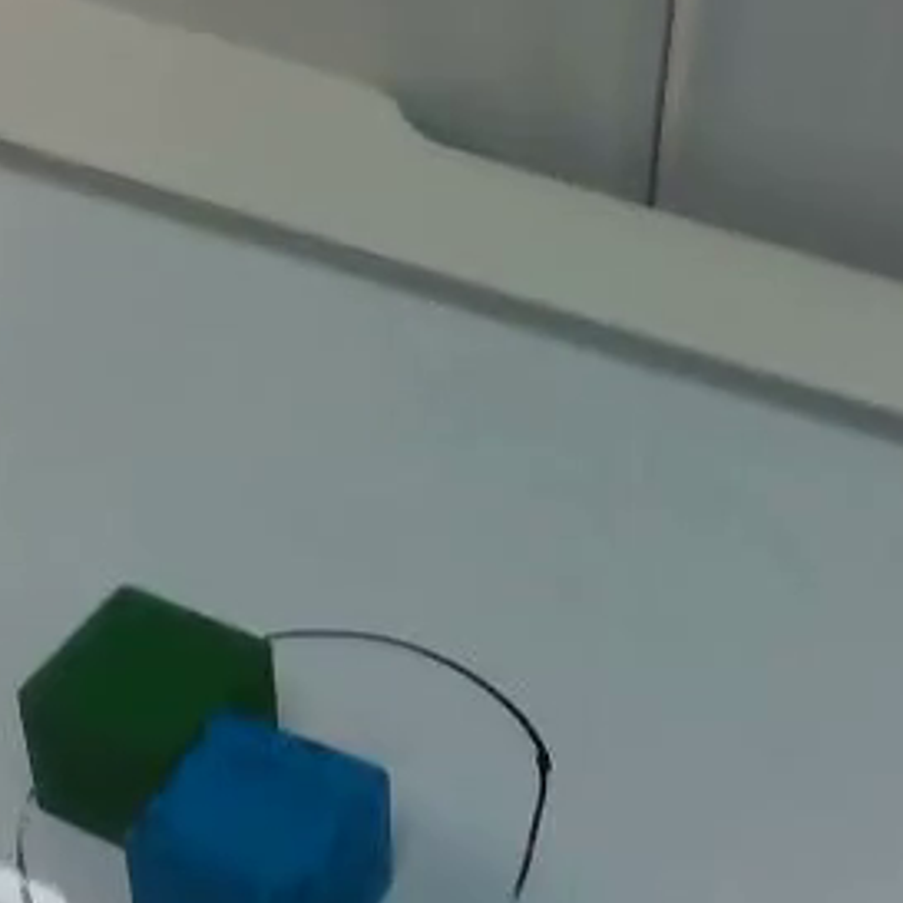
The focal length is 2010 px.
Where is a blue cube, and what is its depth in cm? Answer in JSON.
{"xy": [266, 855], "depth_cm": 48.7}
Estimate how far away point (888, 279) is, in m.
0.768
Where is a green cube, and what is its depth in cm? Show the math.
Location: (133, 699)
Edge pixels: (33, 786), (227, 626)
Span in the image = sqrt((227 - 33)^2 + (786 - 626)^2) = 251 px
Actual span: about 7.0 cm
Depth = focal length * actual span / span in the image = 2010 * 7.0 / 251 = 56.1 cm
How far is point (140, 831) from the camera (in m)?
0.497
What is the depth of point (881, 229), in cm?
80.2
